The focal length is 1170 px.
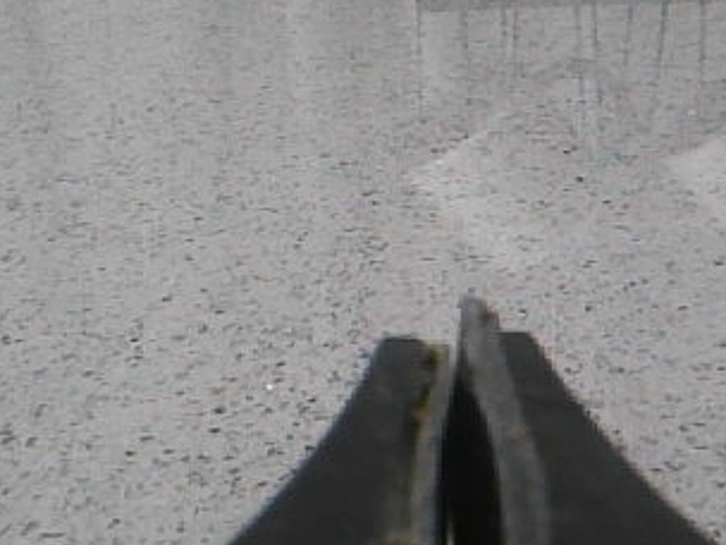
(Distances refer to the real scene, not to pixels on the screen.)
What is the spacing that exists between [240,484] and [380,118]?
202 millimetres

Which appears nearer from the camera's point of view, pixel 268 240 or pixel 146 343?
pixel 146 343

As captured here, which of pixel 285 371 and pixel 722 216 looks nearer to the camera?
pixel 285 371

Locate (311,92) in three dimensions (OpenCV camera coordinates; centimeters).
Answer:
(-2.0, -6.9, 44.9)

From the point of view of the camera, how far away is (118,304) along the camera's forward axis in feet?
1.038

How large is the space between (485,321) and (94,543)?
139 millimetres

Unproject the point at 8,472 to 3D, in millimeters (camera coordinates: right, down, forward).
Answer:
(-74, 41, 259)

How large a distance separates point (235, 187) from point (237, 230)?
31 millimetres

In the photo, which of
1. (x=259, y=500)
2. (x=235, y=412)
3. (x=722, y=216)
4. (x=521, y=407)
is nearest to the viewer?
(x=521, y=407)

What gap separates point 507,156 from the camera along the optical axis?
386 mm

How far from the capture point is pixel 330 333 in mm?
296

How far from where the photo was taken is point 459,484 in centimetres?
11.4

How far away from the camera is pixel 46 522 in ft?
0.802

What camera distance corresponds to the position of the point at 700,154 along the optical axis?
1.234 ft

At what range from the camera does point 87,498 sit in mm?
249

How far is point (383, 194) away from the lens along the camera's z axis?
1.195 feet

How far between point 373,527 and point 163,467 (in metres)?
0.182

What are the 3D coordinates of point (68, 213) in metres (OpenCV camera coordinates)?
(-0.090, -0.018, 0.368)

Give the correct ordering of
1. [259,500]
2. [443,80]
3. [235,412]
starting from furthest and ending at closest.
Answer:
[443,80] → [235,412] → [259,500]

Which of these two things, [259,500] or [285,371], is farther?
[285,371]

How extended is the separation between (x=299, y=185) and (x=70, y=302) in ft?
0.285

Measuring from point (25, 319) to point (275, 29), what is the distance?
245 millimetres

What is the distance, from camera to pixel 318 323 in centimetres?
30.1
